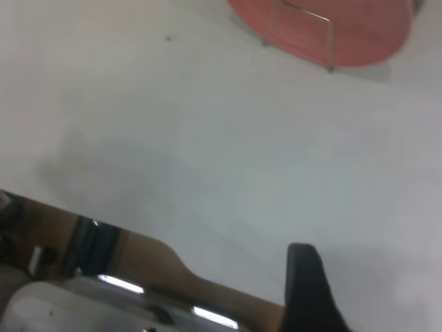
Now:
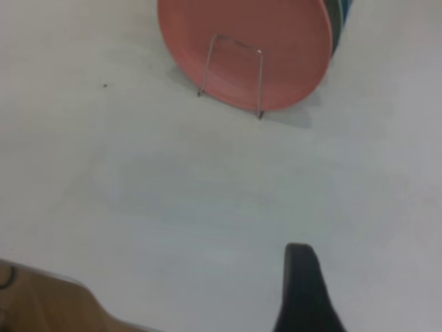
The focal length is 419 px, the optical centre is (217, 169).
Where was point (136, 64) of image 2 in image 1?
[198, 9]
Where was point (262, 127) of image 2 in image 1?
[332, 84]
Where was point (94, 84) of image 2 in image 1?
[157, 37]
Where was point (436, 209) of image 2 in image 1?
out of view
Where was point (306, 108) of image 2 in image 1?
[386, 57]
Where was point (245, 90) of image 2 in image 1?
[316, 40]
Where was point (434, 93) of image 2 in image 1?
out of view
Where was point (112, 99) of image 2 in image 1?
[176, 55]
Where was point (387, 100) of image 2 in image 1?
out of view
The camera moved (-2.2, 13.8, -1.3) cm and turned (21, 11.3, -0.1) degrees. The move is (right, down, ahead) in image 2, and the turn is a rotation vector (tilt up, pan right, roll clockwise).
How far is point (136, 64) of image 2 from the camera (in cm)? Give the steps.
Match in image 1: (198, 9)
Lens distortion: small
Corrected for the turn = (198, 9) rotated by (-21, -11.3, 0.1) degrees = (117, 168)
Disparity in y = 168 - 64 = 104 px
Pixels from centre = 168 - 169 = -1 px
Depth = (focal length × move down - pixels from centre × move ahead) / disparity = (419 × 13.8 - (-1) × (-1.3)) / 104 = (5782.2 - 1.3) / 104 = 5780.9 / 104 = 55.6 cm
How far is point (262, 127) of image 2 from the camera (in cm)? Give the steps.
Match in image 1: (332, 84)
Lens distortion: small
Corrected for the turn = (332, 84) rotated by (-21, -11.3, 0.1) degrees = (245, 240)
Disparity in y = 240 - 127 = 113 px
Pixels from centre = 240 - 169 = 71 px
Depth = (focal length × move down - pixels from centre × move ahead) / disparity = (419 × 13.8 - 71 × (-1.3)) / 113 = (5782.2 - (-92.3)) / 113 = 5874.5 / 113 = 52.0 cm
